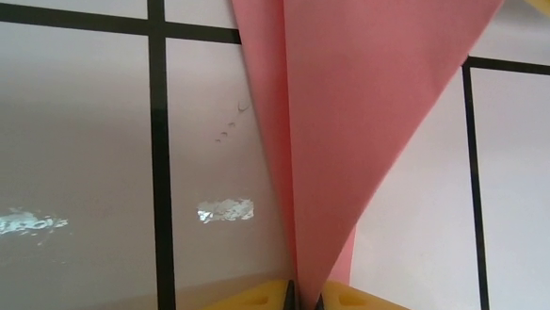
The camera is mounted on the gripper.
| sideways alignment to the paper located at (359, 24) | Right: 1.2cm |
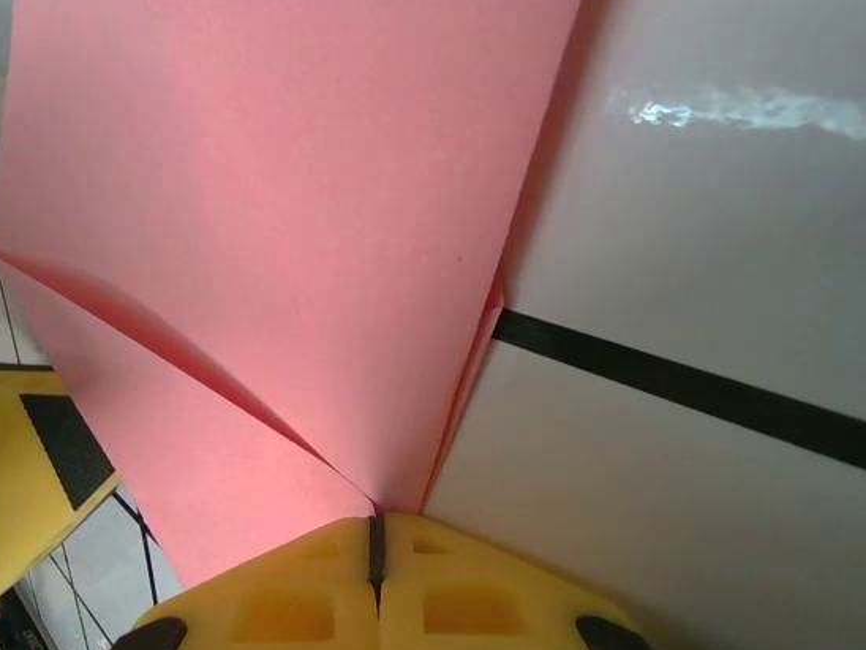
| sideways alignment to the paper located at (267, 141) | Left: 1.5cm |
